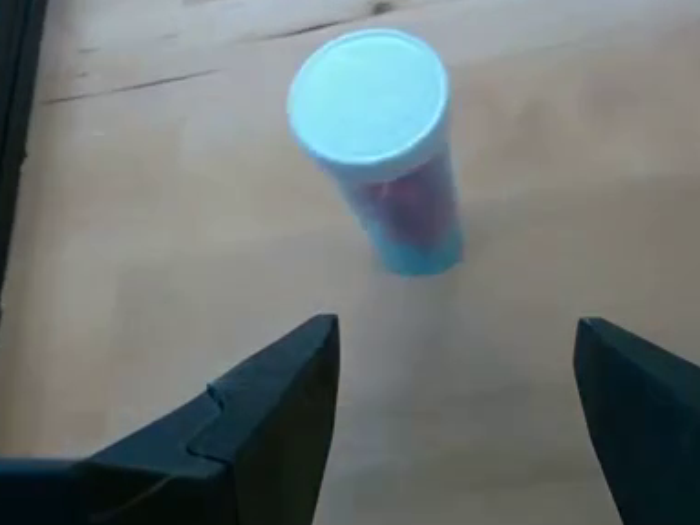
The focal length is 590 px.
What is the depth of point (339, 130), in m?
0.089
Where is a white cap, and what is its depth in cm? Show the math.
Position in the image: (368, 90)
Endpoints: (287, 106), (446, 106)
Apparent size = 446 - 287 = 159 px
Actual size ≈ 2.5 cm
Depth = focal length * actual size / apparent size = 590 * 2.5 / 159 = 9.3 cm
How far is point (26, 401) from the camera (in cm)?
14.6
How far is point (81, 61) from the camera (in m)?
0.186
